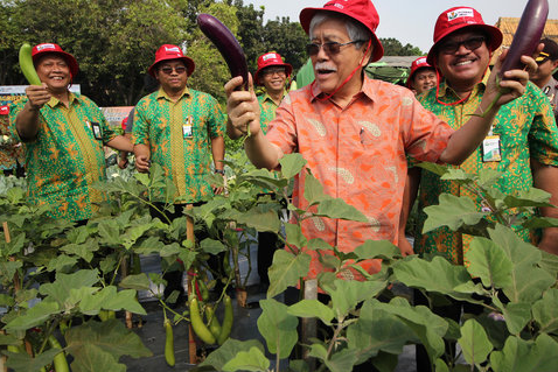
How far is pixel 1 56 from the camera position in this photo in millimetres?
26922

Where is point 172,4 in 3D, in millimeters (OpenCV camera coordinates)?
(-7327, -12563, 27521)

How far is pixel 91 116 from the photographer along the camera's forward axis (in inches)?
133

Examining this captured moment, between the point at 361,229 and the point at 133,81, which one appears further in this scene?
the point at 133,81

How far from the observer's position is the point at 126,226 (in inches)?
83.0

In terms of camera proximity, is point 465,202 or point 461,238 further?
point 461,238

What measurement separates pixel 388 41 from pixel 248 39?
40138 millimetres

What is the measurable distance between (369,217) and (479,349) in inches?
34.3

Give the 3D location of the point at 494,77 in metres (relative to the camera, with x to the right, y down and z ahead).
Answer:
(0.75, -0.38, 1.33)

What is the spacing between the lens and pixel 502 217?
1064 millimetres

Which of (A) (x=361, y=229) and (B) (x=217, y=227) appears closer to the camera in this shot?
(A) (x=361, y=229)

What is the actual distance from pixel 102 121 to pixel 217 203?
6.96 feet

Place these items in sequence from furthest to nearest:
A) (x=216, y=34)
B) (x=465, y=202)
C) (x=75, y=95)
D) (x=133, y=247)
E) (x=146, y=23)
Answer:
(x=146, y=23)
(x=75, y=95)
(x=133, y=247)
(x=216, y=34)
(x=465, y=202)

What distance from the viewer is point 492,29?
170 cm

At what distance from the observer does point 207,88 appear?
27.6 meters

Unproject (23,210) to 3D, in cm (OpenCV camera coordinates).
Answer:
(-154, 14, 253)

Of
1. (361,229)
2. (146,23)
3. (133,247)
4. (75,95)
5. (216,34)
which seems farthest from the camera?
(146,23)

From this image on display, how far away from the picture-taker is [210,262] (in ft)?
10.4

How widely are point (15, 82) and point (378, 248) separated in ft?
111

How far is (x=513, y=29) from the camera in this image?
20.3m

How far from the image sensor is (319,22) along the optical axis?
1.56 meters

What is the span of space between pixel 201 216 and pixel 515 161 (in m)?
1.54

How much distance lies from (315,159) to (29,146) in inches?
97.7
